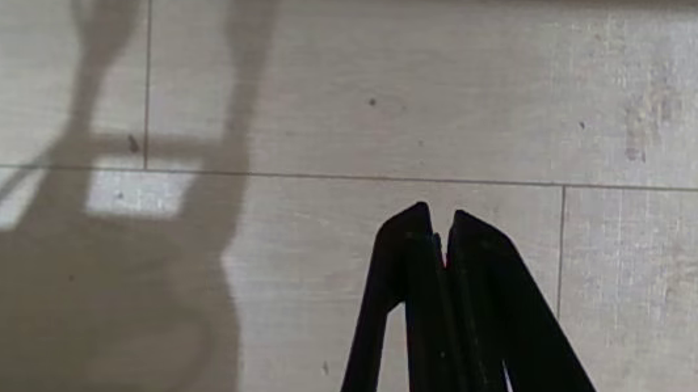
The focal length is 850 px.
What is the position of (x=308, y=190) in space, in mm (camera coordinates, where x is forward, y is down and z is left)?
(588, -3, 28)

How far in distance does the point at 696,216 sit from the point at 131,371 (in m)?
0.407

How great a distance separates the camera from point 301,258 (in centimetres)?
58.6

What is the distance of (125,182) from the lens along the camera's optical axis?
59.2 cm

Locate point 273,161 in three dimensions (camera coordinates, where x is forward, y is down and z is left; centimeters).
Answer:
(58.9, -2.3, 5.3)

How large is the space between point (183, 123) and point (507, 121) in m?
0.223

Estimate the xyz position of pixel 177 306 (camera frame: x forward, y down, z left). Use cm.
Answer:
(58.7, 7.7, 12.0)

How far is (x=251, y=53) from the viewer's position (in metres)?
0.592

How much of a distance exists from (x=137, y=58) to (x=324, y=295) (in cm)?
20.8

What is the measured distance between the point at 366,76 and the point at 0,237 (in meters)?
0.277

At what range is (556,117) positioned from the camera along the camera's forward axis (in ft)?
1.914

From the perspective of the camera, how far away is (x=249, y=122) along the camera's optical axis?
591 mm

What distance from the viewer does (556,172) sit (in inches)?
22.91

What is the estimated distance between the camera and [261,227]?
588 millimetres

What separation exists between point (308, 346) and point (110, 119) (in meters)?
0.208

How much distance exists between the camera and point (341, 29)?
59.1cm

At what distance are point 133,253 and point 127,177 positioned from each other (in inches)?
2.08

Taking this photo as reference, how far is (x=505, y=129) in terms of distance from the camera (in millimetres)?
584
